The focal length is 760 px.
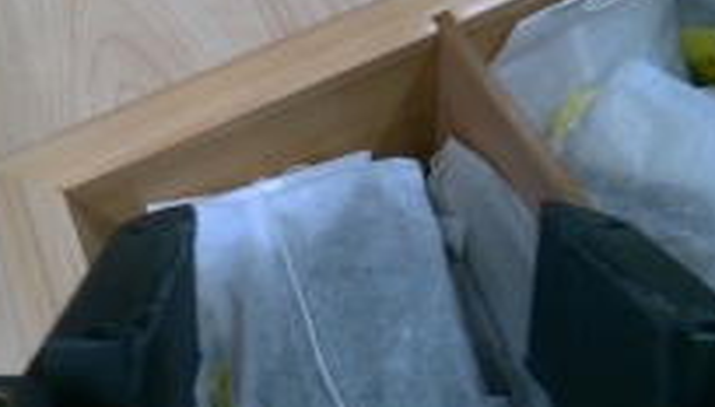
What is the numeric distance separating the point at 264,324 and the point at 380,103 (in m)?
0.047

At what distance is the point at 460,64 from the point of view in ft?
0.417

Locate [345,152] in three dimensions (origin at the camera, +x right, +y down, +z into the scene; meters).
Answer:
(-0.003, -0.009, 0.139)

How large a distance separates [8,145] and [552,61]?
15.4cm

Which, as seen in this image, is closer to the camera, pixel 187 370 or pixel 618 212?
pixel 187 370

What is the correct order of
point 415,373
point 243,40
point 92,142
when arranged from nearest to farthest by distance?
1. point 415,373
2. point 92,142
3. point 243,40

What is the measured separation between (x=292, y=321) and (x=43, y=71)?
0.520 ft

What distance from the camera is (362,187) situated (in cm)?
12.2

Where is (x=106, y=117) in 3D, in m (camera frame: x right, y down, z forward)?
(-0.041, -0.014, 0.121)

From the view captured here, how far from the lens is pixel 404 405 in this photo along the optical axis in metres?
0.093

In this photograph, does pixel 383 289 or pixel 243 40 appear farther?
pixel 243 40

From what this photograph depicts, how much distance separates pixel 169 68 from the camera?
222 mm

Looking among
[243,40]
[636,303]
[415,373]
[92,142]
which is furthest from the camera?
[243,40]

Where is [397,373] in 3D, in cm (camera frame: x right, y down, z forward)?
(0.5, 2.1, 9.5)

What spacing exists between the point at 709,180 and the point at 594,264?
0.052 m

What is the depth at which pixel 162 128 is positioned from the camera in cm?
12.0

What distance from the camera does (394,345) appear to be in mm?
97

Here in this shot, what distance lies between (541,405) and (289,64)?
6.7 centimetres

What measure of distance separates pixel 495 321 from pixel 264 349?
0.142 ft

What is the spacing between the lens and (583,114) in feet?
0.447

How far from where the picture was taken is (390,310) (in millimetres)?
101

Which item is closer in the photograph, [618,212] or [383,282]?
[383,282]

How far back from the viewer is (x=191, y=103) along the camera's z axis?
0.400 feet
